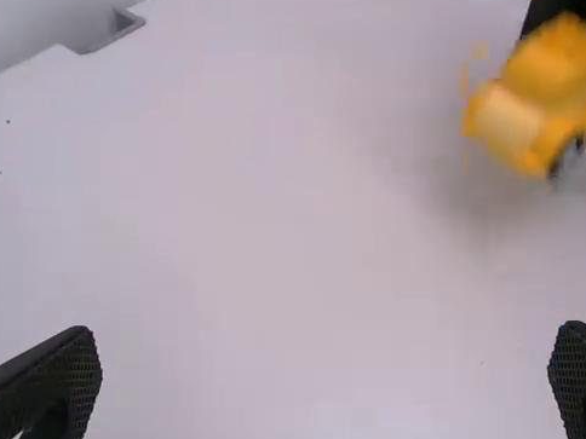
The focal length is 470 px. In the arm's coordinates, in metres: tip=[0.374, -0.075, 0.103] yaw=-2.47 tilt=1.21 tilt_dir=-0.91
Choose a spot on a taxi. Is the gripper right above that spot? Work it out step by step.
Taxi: pixel (549, 97)
Going straight down, the gripper lands: below the picture
Offset right in the picture ≈ 0.109 m
Offset up in the picture ≈ 0.143 m
Picture right, in the arm's axes = (cos(yaw), sin(yaw)) = (cos(-2.47), sin(-2.47)) = (-0.783, -0.622)
Picture up, in the arm's axes = (-sin(yaw), cos(yaw)) = (0.622, -0.783)
Move = offset right × picture right + offset up × picture up = 0.109 × (-0.783, -0.622) + 0.143 × (0.622, -0.783) = (0.004, -0.180) m
New position = tip + move = (0.374, -0.075) + (0.004, -0.180) = (0.378, -0.255) m
Length of the move = √(0.004² + (-0.180)²) = 0.180 m
Lined up (within 0.02 m)? 0.180 ≥ 0.02, so no
